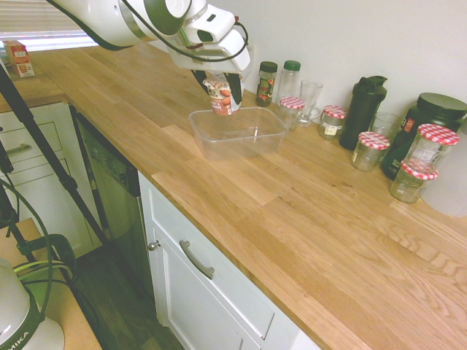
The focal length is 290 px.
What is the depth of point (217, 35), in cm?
51.5
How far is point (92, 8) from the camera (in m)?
0.441
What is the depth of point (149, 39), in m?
0.472
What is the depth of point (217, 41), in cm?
52.5
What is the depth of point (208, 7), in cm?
53.6
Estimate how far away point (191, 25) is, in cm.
52.7
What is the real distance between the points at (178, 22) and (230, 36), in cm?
12.5
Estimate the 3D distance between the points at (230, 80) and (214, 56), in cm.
6.6
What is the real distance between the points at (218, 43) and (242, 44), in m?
0.050
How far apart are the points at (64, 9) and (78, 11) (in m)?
0.018
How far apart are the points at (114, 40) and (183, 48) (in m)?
0.177
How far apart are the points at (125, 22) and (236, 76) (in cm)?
25.8
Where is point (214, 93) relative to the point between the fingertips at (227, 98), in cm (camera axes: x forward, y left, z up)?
1.4, 3.2, 1.5
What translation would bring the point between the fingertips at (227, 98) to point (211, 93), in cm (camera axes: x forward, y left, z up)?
0.4, 4.0, 1.2
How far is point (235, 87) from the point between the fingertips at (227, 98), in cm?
6.9
